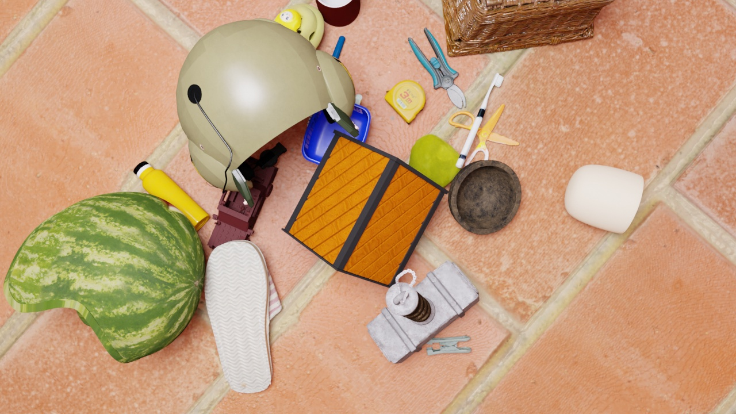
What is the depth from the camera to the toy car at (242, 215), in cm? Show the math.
Edge pixels: (255, 165), (220, 244)
True span across the line of sight ≈ 14.4 cm
Span in pixels = √((255 − 220)² + (244 − 165)²) = 86 px
Focal length ≈ 530 px
Distance = focal length × true span ÷ span in pixels = 530 × 14.4 ÷ 86 = 88.7 cm
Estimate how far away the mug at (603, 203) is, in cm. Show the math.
Edge pixels: (566, 186), (638, 207)
True span across the line of sight ≈ 12.1 cm
Span in pixels = √((638 − 566)² + (207 − 186)²) = 75 px
Distance = focal length × true span ÷ span in pixels = 530 × 12.1 ÷ 75 = 85.5 cm
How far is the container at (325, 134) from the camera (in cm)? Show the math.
Edge pixels: (301, 148), (370, 115)
True span across the line of sight ≈ 12.8 cm
Span in pixels = √((370 − 301)² + (148 − 115)²) = 76 px
Distance = focal length × true span ÷ span in pixels = 530 × 12.8 ÷ 76 = 89.3 cm
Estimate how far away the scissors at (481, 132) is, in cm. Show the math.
Edge pixels: (451, 125), (504, 104)
True span across the line of sight ≈ 9.7 cm
Span in pixels = √((504 − 451)² + (125 − 104)²) = 57 px
Distance = focal length × true span ÷ span in pixels = 530 × 9.7 ÷ 57 = 90.2 cm
